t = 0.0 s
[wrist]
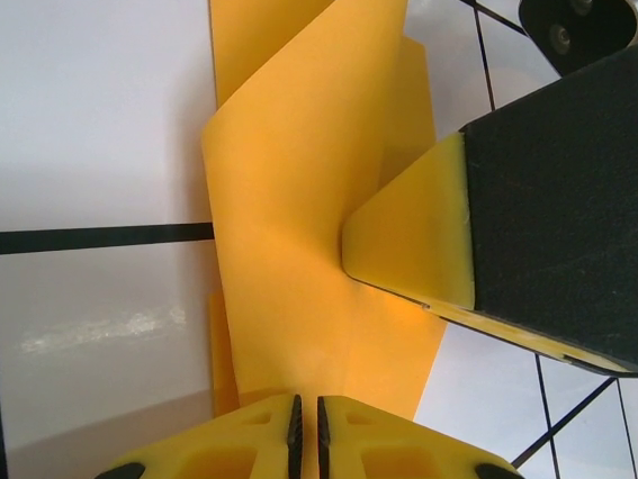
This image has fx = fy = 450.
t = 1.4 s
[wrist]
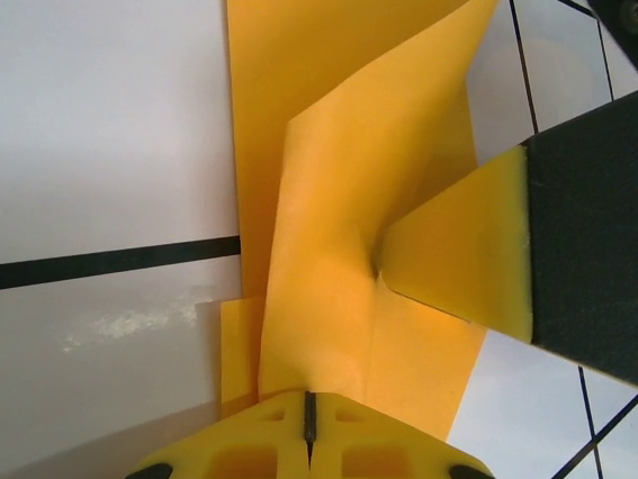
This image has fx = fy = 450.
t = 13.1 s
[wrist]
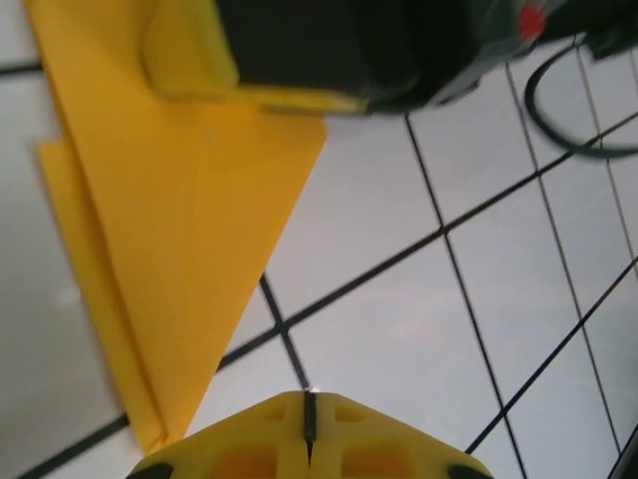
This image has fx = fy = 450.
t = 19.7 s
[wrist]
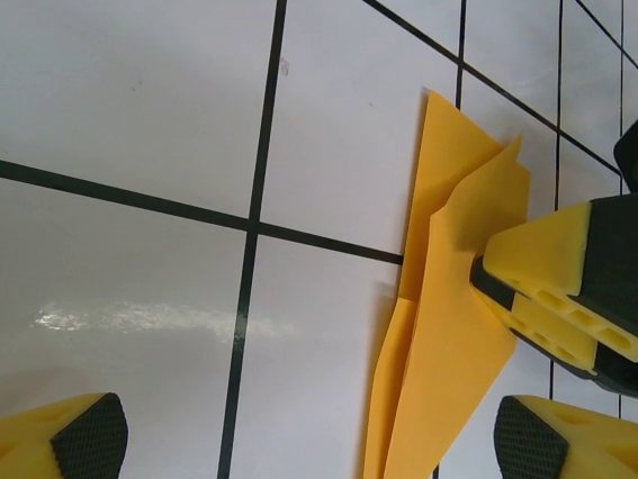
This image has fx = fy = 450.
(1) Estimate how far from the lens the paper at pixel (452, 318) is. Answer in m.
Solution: 0.195 m
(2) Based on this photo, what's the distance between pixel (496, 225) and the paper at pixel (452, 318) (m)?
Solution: 0.058 m
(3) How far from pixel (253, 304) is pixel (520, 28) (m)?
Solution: 0.225 m
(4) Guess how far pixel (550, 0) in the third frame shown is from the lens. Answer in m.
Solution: 0.091 m
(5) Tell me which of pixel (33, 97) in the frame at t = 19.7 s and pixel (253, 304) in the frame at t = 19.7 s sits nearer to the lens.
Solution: pixel (33, 97) in the frame at t = 19.7 s
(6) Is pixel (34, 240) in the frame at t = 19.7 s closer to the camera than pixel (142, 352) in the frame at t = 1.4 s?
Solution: nope
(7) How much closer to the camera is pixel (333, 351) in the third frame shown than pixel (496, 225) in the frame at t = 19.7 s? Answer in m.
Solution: 0.055 m
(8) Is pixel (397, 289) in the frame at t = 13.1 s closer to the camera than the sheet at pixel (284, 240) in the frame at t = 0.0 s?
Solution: nope
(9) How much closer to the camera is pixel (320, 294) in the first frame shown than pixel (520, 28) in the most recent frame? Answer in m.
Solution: 0.142 m
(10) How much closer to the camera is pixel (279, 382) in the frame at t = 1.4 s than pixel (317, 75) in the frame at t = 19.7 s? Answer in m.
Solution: 0.069 m
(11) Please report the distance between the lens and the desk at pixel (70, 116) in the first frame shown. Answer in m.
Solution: 0.085 m
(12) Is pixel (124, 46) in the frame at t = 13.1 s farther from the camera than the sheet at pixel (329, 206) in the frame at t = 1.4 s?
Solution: yep
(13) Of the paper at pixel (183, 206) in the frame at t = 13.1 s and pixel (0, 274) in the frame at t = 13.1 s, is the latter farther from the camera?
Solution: nope
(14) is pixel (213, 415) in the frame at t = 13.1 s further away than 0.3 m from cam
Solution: nope
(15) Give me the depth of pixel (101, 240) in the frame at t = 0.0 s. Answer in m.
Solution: 0.086 m
